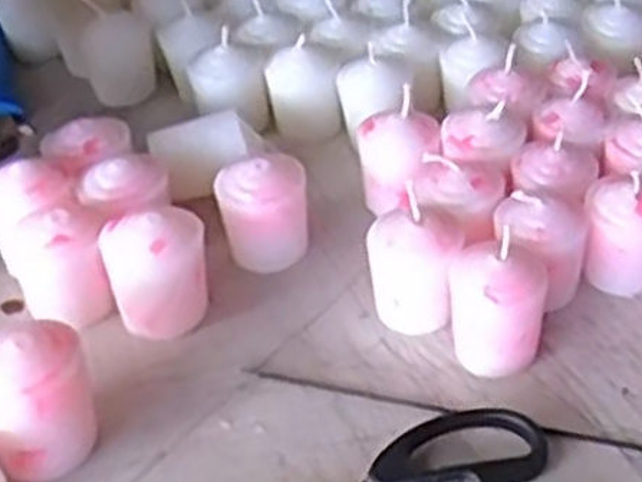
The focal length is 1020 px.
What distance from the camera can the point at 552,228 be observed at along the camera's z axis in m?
0.406

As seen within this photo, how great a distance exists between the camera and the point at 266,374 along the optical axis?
0.414 metres

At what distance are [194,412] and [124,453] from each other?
0.094 ft

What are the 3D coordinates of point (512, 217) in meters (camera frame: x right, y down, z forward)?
(0.078, -0.009, 0.412)

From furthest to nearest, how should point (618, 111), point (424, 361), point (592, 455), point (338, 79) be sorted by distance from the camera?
point (338, 79) → point (618, 111) → point (424, 361) → point (592, 455)

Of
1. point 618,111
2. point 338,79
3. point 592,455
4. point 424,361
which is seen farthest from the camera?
point 338,79

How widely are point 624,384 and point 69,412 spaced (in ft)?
0.668

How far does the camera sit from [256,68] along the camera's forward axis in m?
0.525

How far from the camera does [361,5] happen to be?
22.64 inches

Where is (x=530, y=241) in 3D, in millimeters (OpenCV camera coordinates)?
(83, 0, 400)

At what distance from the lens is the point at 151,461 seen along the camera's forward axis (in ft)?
1.269

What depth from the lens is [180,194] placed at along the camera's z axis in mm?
483

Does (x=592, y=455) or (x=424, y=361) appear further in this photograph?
(x=424, y=361)

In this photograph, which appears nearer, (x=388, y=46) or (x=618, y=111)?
(x=618, y=111)

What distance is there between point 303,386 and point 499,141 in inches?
5.43

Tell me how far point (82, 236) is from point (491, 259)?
6.43 inches

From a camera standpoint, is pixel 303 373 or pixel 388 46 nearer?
pixel 303 373

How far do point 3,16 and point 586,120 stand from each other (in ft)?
1.150

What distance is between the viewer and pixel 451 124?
465mm

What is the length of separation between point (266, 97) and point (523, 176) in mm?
157

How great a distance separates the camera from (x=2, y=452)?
375 mm

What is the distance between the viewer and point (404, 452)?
365mm

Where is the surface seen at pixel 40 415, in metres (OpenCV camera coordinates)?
(-0.091, 0.057, 0.364)
